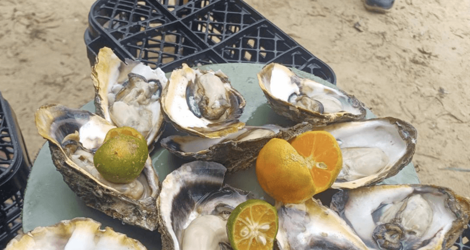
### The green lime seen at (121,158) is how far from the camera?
0.362 m.

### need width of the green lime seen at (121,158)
0.034 m.

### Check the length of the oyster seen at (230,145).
0.097 m.

